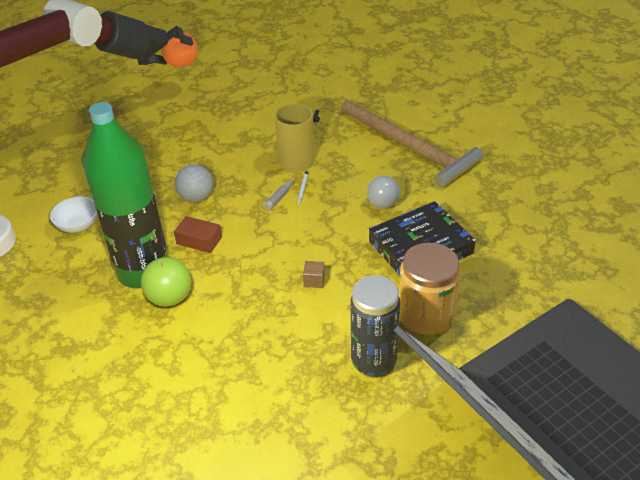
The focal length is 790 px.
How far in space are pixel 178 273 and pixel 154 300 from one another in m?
0.055

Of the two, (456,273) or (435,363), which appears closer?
(435,363)

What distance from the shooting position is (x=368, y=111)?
154.7cm

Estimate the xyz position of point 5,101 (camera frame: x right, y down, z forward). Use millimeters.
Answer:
(-659, -290, 1659)

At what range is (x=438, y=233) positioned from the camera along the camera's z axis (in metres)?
1.278

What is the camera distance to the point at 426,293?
110.1cm

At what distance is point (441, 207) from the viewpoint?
1.324 metres

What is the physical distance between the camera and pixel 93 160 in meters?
1.095

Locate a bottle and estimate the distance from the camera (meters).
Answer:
(122, 196), 1.126 meters

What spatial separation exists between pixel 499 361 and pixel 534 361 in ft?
0.160

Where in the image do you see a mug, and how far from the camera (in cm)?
[295, 137], 140.3 cm

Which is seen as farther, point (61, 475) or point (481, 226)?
point (481, 226)

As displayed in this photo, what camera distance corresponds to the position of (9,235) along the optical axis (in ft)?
4.324

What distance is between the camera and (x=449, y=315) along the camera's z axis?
3.764ft

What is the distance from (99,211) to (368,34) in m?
0.892

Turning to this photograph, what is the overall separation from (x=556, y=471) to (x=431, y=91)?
0.948 m

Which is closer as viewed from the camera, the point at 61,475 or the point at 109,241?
the point at 61,475

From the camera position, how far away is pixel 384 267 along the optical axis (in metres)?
1.271

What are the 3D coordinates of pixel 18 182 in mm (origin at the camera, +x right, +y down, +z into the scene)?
(-556, -106, 1461)
